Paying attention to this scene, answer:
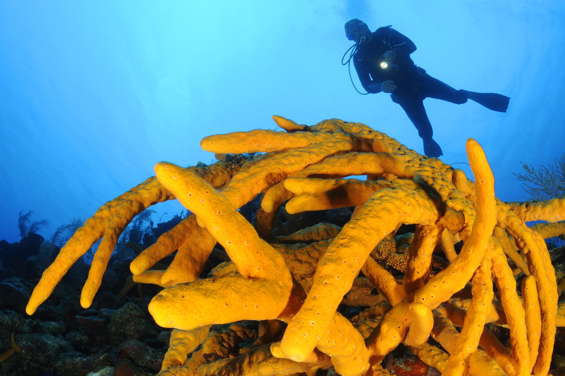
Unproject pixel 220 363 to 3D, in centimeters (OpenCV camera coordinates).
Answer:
(-29, 84, 162)

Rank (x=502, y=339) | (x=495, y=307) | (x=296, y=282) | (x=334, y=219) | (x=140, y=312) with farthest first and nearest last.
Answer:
(x=334, y=219)
(x=140, y=312)
(x=502, y=339)
(x=495, y=307)
(x=296, y=282)

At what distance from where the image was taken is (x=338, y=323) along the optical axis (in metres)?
1.00

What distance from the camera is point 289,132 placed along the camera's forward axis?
2152mm

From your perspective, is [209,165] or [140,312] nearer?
[209,165]

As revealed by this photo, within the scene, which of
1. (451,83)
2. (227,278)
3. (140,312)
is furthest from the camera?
(451,83)

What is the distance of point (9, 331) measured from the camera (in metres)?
3.35

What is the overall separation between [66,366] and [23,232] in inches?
486

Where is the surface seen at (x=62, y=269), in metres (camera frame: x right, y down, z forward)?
(-0.83, 0.32, 1.41)

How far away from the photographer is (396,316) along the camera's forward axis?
1237mm

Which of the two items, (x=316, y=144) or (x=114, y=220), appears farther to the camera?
(x=316, y=144)

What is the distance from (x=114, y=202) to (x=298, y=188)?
882 millimetres

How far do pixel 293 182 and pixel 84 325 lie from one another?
3346mm

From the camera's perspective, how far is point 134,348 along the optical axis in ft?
9.14

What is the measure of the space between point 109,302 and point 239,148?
13.2 ft

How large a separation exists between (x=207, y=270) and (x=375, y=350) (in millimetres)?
3107

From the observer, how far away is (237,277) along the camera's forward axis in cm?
102

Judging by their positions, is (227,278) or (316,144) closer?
(227,278)

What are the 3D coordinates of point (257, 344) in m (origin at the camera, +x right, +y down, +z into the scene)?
(-0.13, 0.86, 1.83)

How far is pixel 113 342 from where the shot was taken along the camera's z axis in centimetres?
328

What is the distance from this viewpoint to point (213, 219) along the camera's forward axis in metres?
1.04

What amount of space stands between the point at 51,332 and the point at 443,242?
391cm

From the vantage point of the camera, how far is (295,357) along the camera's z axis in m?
0.79
